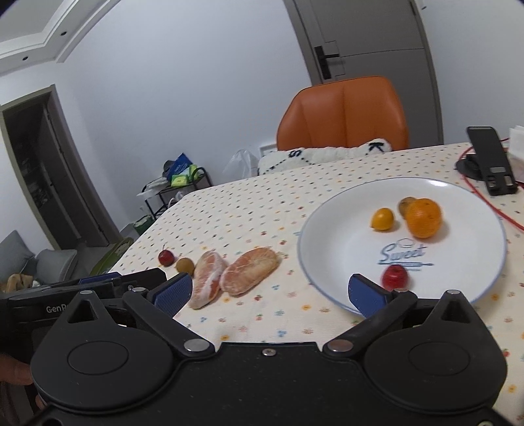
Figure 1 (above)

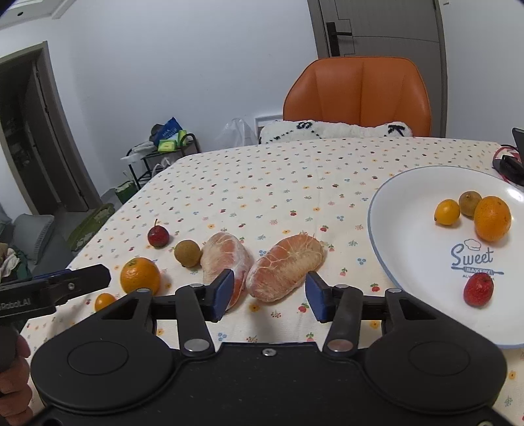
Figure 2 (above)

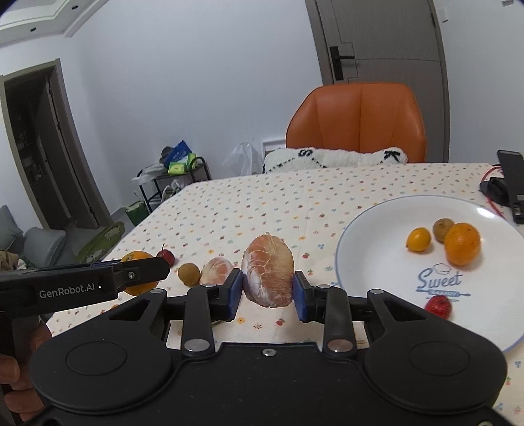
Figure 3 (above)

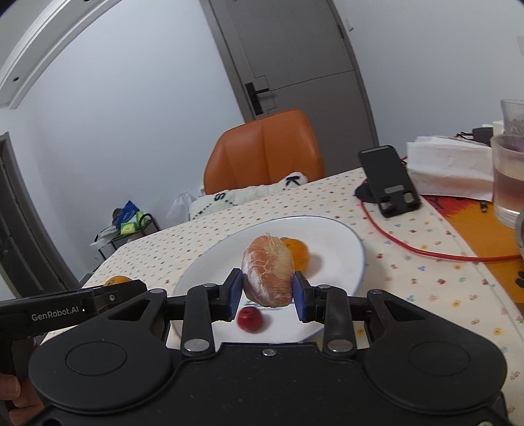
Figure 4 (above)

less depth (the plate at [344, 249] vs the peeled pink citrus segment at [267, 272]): The peeled pink citrus segment
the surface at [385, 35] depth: 0.87 metres
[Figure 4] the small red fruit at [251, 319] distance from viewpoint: 0.21 metres
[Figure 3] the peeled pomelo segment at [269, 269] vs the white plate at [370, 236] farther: The white plate
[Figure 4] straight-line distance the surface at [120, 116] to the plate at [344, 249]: 2.00 metres
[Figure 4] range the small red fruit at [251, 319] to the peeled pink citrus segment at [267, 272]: 0.10 metres
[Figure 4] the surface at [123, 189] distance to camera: 1.82 metres
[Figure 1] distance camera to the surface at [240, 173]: 1.66 metres
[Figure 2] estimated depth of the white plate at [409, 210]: 0.20 metres
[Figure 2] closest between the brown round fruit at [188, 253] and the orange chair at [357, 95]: The brown round fruit
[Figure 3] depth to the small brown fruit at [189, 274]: 0.26 metres
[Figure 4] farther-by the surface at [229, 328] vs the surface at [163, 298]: 0.14 metres
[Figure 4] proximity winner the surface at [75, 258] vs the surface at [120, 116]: The surface at [120, 116]
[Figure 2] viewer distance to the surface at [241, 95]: 1.55 metres
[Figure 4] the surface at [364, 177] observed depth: 0.45 metres
